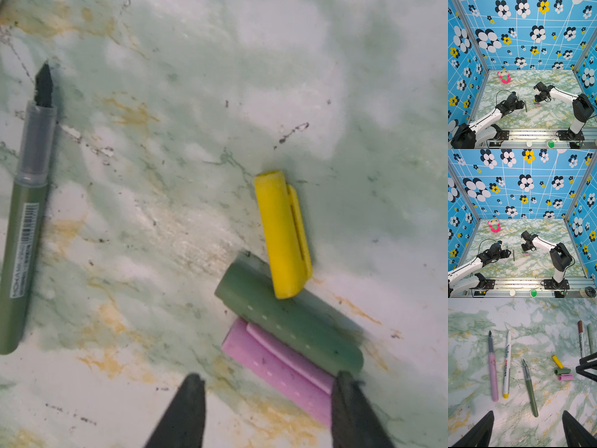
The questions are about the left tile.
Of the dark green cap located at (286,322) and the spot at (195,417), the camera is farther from the dark green cap located at (286,322).
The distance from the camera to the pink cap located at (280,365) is 14.6 cm.
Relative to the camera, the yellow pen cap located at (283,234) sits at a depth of 13.2 cm.
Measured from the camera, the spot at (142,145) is 15.0 cm away.
